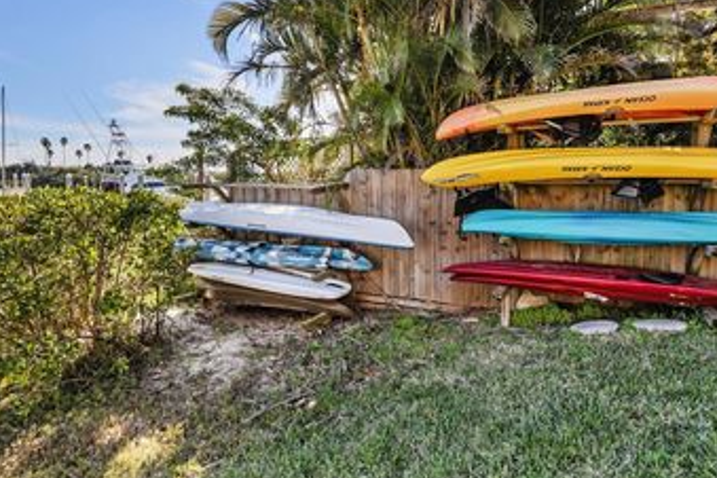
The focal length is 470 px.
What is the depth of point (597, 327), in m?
3.640
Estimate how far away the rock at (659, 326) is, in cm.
350.4
